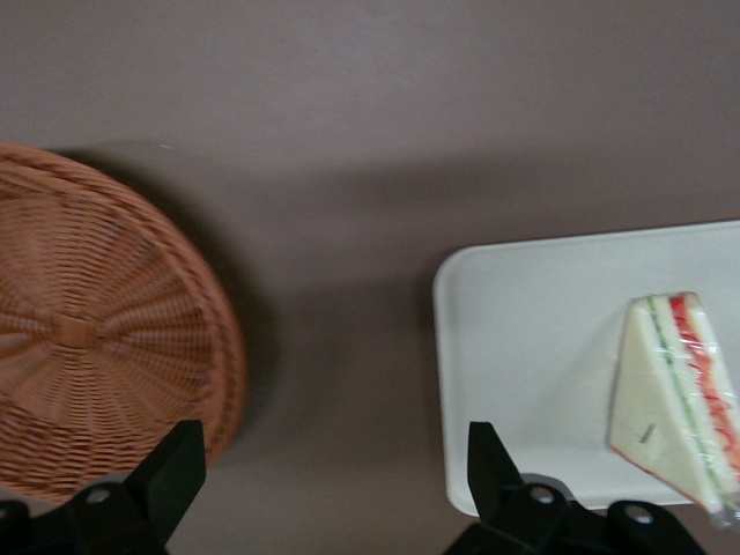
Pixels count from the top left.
The arm's lateral step to align the jaws with the tray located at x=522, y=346 is 135 mm right.
The lateral shift required before the jaws line up with the sandwich is 225 mm right.
Centering the tool tip on the basket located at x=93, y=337 calls for a sideways translation of 214 mm left.
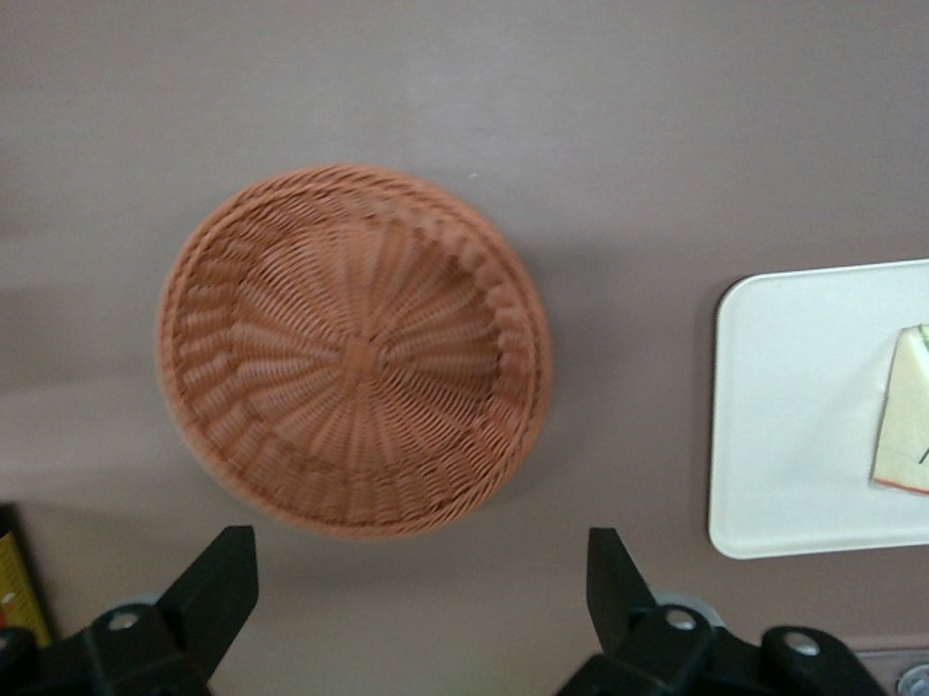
The arm's lateral step to align the jaws with the basket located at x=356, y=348 is 77 mm left.
The lateral shift required before the jaws line up with the tray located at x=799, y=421 is 300 mm right.
